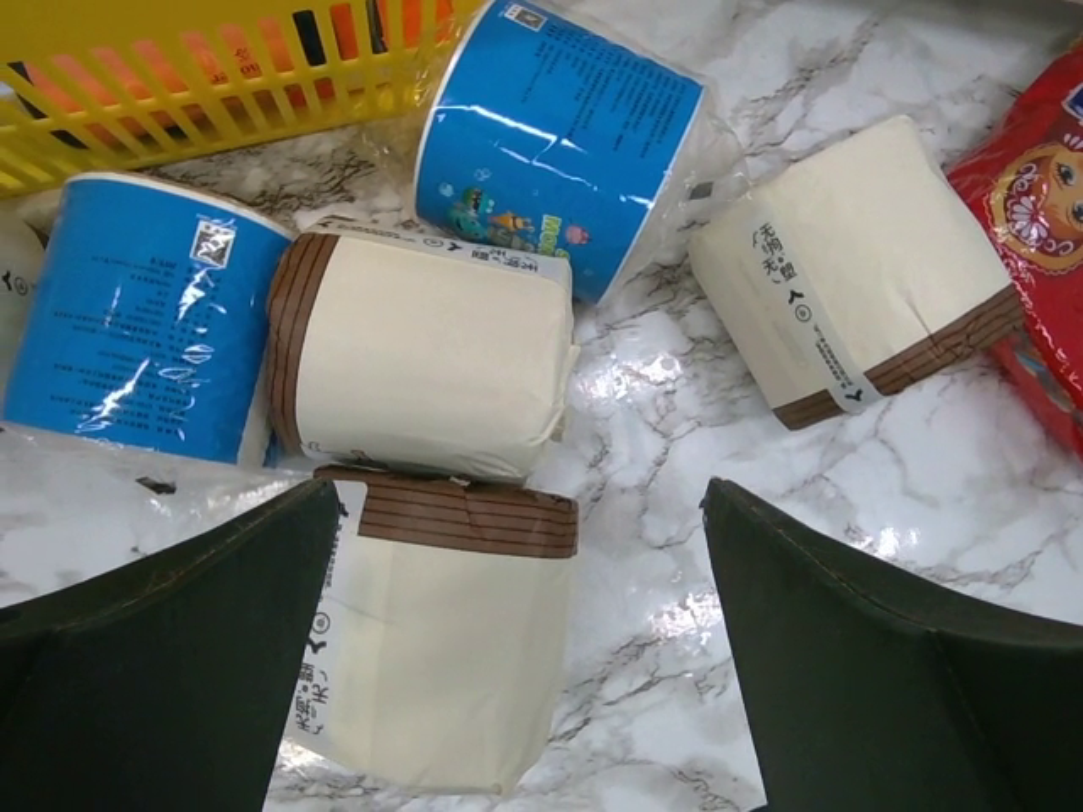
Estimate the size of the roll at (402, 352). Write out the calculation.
Actual size ~ 11.0 cm
Endpoints: (272, 328), (565, 382)
Apparent size = sqrt((565 - 272)**2 + (382 - 328)**2) = 298 px
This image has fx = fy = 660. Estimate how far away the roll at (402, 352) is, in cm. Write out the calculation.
Depth = focal length * actual size / apparent size = 660 * 11.0 / 298 = 24.4 cm
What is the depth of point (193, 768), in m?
0.092
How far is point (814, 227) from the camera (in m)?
0.284
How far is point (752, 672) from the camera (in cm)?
11.8
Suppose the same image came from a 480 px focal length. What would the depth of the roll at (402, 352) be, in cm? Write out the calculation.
Depth = focal length * actual size / apparent size = 480 * 11.0 / 298 = 17.7 cm
